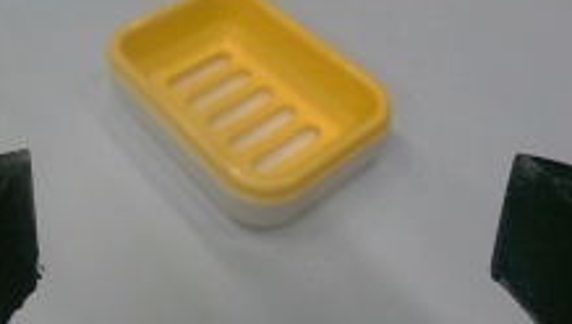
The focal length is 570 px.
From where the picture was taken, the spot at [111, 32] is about 338 mm away.
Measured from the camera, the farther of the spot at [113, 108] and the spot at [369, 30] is the spot at [369, 30].
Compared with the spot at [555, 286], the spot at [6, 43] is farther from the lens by 236 mm.
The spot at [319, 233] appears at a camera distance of 268 mm.
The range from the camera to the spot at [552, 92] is 347 mm.
